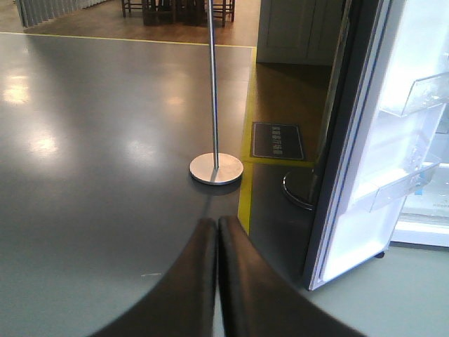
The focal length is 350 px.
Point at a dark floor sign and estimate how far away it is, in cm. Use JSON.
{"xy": [275, 140], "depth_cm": 204.7}
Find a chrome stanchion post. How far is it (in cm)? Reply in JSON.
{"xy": [215, 168], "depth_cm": 172.8}
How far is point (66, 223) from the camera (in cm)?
143.1
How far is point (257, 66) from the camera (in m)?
3.29
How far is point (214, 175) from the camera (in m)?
1.68
